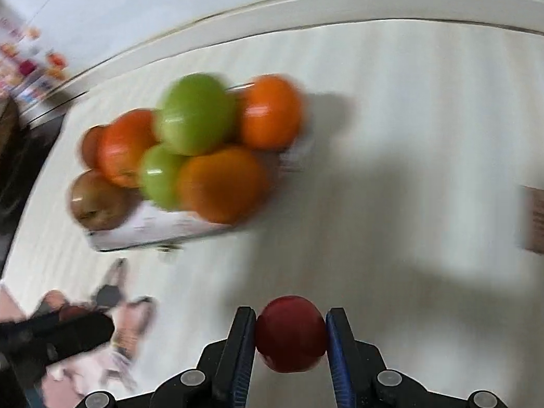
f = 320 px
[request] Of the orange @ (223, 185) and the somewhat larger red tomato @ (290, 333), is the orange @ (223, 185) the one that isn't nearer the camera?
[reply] yes
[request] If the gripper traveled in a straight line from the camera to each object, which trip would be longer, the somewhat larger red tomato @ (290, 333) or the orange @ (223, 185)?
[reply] the orange
